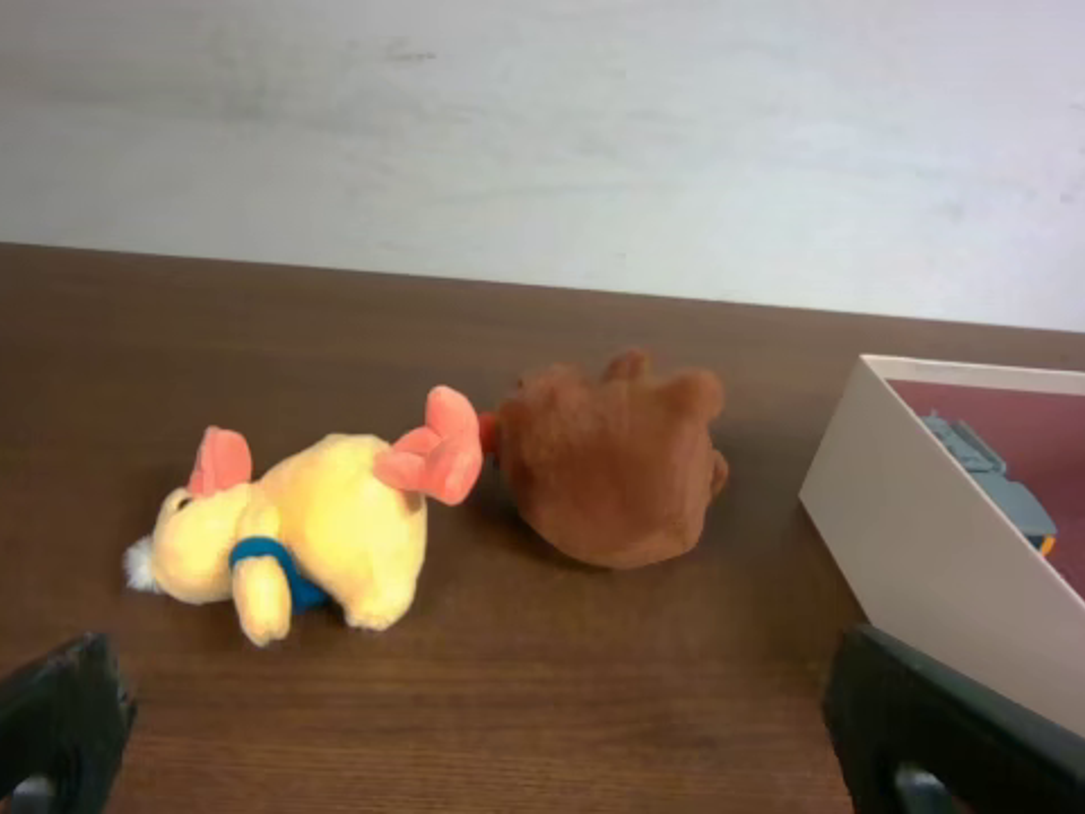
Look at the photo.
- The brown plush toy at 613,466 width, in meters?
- approximately 0.094 meters
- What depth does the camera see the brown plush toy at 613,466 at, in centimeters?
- approximately 32.5 centimeters
